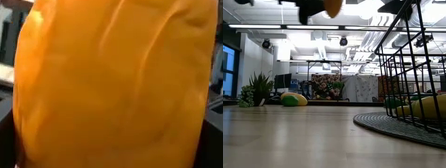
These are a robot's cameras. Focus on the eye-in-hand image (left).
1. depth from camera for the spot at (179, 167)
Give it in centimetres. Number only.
8.6
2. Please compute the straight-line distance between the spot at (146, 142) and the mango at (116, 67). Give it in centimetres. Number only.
2.1
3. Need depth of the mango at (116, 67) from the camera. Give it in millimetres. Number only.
75
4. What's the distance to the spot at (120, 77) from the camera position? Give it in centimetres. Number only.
7.5
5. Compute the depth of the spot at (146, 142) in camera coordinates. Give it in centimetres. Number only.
8.0
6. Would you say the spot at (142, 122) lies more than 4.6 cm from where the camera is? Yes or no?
Yes
